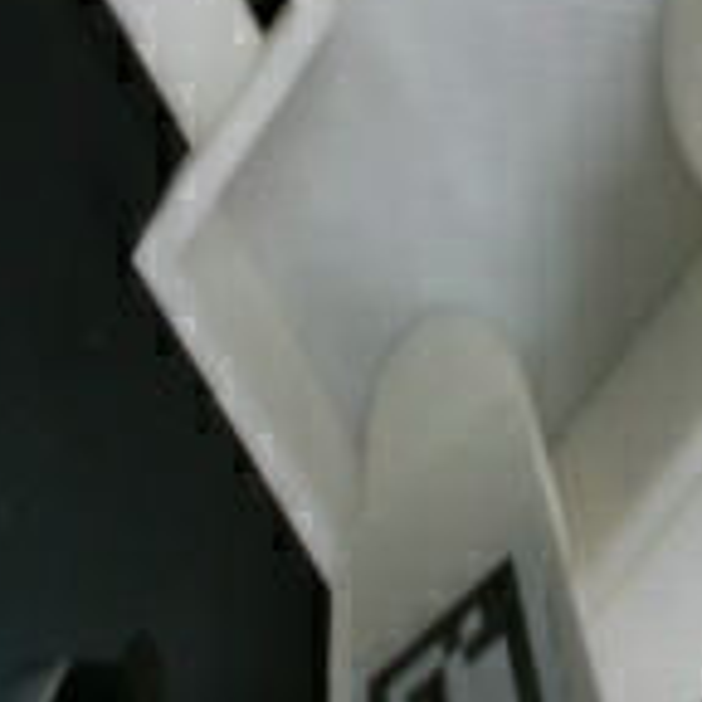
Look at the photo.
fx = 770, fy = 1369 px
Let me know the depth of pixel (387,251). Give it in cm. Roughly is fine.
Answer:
14 cm
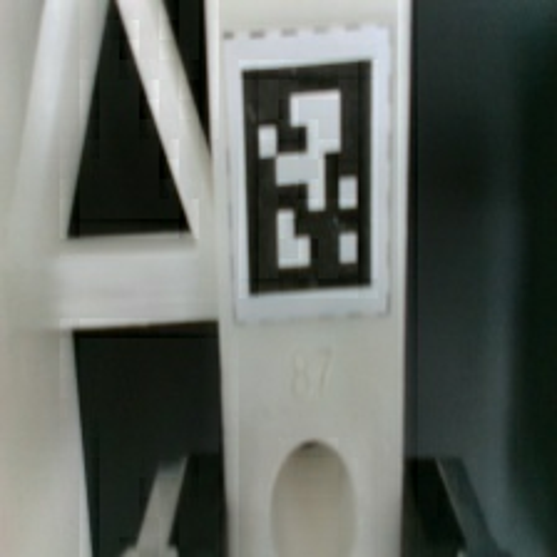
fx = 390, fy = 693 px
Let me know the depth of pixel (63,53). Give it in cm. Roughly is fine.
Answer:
7 cm
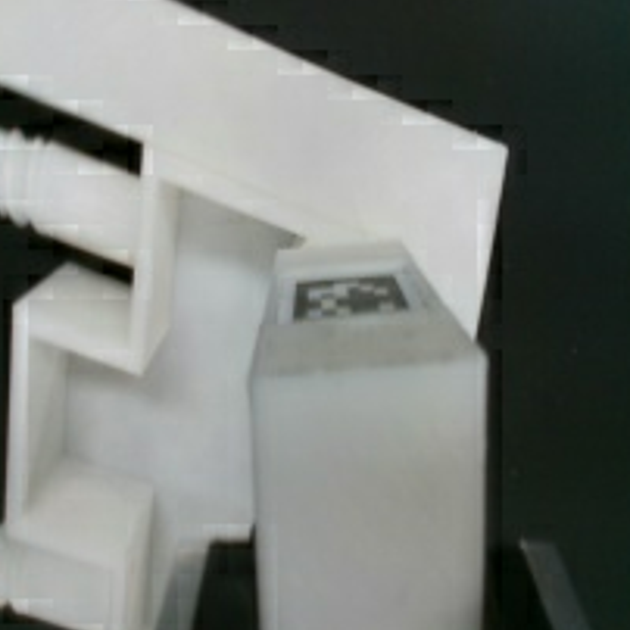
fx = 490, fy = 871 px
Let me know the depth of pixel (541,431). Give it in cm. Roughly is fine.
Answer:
17 cm
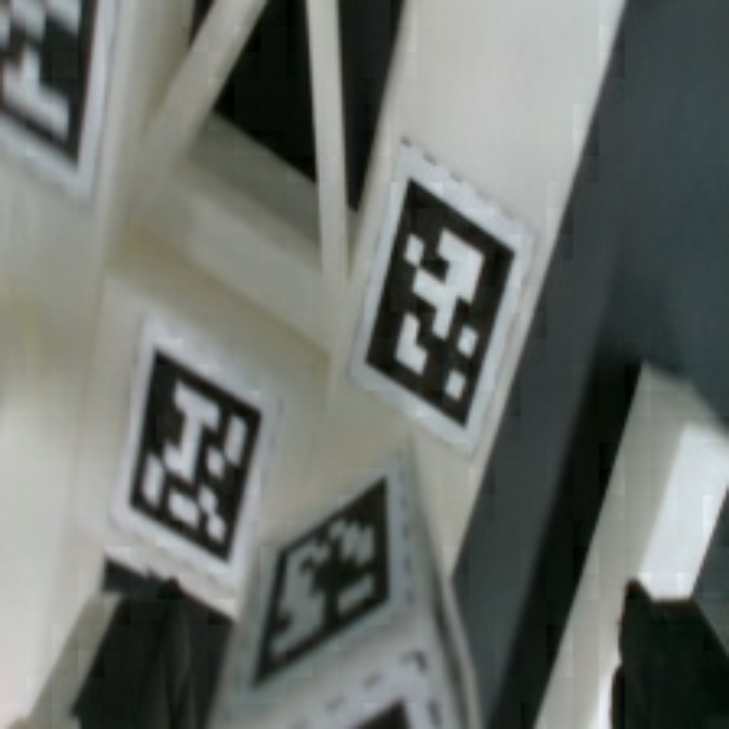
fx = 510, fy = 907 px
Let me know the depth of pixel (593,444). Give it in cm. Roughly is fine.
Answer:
21 cm
